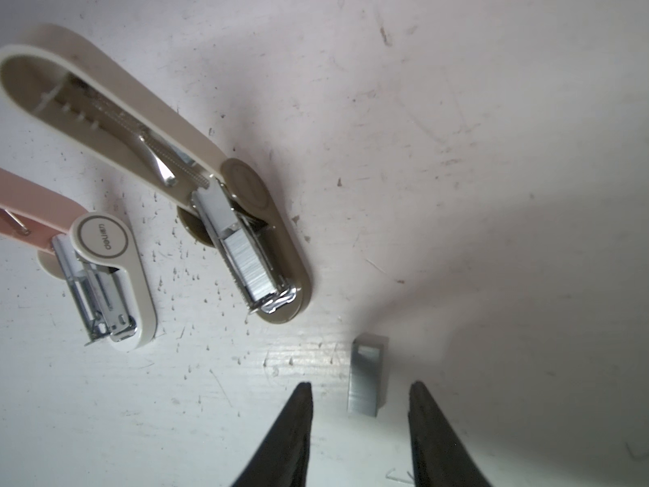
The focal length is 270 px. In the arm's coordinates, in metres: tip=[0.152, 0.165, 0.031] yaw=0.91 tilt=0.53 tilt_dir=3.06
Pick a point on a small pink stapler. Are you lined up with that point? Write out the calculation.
Small pink stapler: at (87, 249)
Going straight down, the gripper lands at: (373, 365)
Error right in the image: about -0.130 m
Error up in the image: about 0.045 m
Image right, in the arm's axes = (cos(yaw), sin(yaw)) = (cos(0.91), sin(0.91)) = (0.614, 0.790)
Image up, in the arm's axes = (-sin(yaw), cos(yaw)) = (-0.790, 0.614)
Move = error right * image right + error up * image up = -0.130 * (0.614, 0.790) + 0.045 * (-0.790, 0.614) = (-0.115, -0.075) m
Target = tip + move = (0.152, 0.165) + (-0.115, -0.075) = (0.037, 0.090) m
Length of the move = sqrt((-0.115)^2 + (-0.075)^2) = 0.137 m
Lined up (within 0.02 m)? 0.137 >= 0.02, so no
